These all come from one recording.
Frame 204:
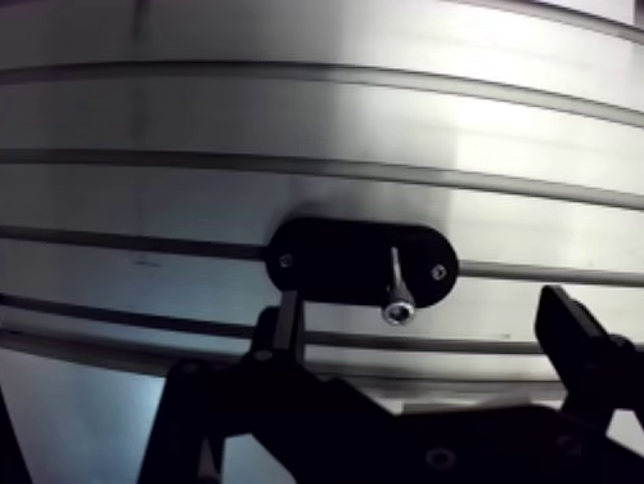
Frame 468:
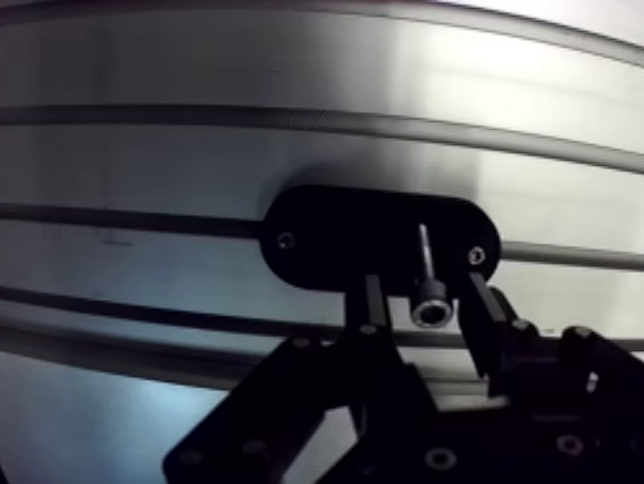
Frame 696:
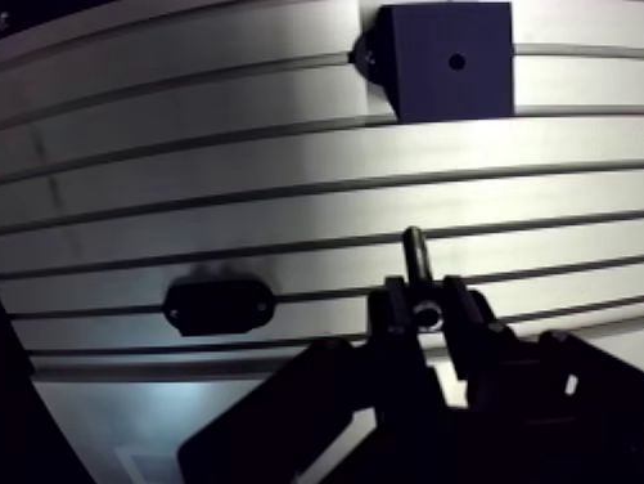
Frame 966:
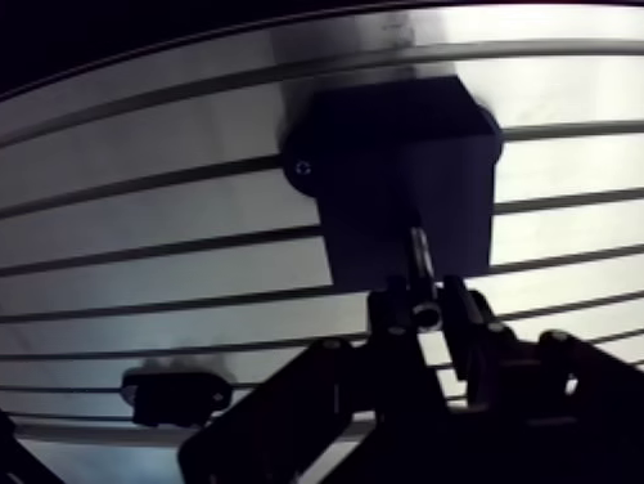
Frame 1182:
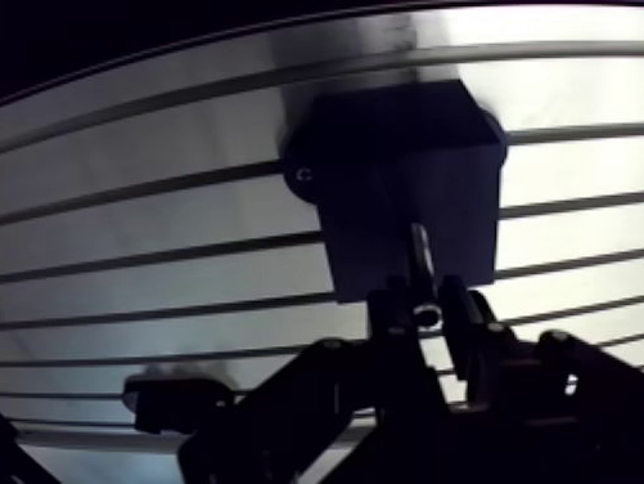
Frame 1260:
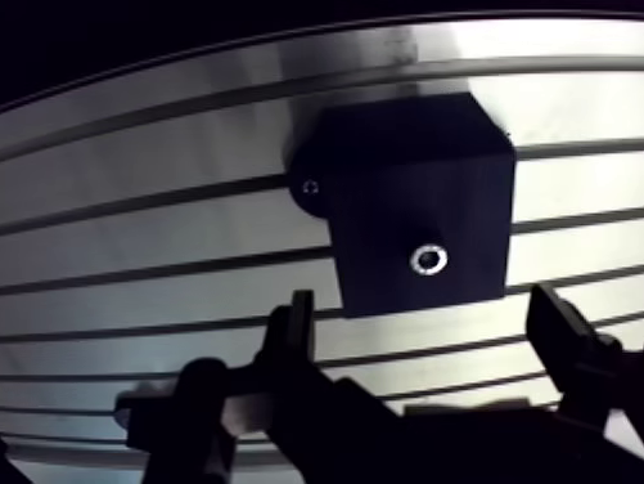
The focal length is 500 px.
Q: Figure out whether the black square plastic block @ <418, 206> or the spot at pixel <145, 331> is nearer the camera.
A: The black square plastic block @ <418, 206>.
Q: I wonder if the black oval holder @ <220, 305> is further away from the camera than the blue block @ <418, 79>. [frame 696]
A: Yes.
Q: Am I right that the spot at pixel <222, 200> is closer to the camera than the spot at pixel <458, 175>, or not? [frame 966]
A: No.
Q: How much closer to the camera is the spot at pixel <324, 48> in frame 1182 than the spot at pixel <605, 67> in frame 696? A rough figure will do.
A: 111 mm.
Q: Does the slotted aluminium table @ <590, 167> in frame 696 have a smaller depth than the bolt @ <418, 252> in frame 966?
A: No.
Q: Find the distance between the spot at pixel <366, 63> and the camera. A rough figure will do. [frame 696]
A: ~333 mm.
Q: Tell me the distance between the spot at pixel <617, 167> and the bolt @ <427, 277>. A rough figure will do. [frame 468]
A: ~114 mm.
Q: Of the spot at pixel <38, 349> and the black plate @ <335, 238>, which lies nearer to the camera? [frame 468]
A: The black plate @ <335, 238>.
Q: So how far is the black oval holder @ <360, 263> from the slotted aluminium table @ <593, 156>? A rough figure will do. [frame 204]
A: ~147 mm.
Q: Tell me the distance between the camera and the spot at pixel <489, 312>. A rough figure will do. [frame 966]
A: ~154 mm.
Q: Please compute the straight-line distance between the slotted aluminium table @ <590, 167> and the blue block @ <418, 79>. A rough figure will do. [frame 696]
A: ~202 mm.
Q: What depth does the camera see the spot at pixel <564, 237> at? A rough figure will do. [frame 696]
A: ~405 mm.
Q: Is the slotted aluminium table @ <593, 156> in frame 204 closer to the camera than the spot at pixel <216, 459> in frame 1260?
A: No.
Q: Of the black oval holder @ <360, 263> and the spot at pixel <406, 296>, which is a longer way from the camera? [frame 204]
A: The black oval holder @ <360, 263>.
